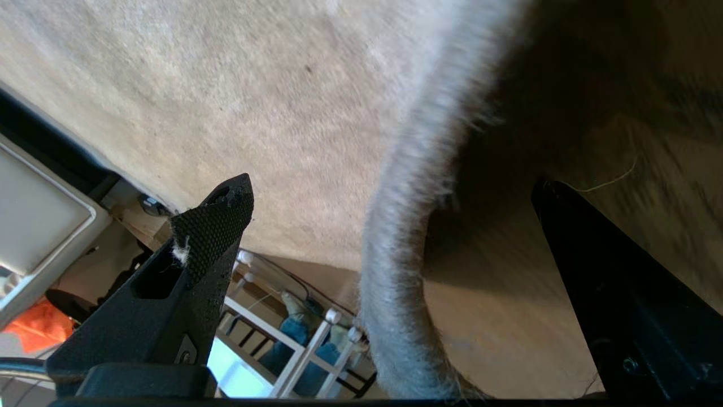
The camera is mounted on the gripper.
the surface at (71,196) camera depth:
124 centimetres.
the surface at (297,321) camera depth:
161 centimetres.
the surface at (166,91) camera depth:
41 centimetres.
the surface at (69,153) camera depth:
135 centimetres.
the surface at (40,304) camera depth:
156 centimetres.
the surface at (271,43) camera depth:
23 centimetres.
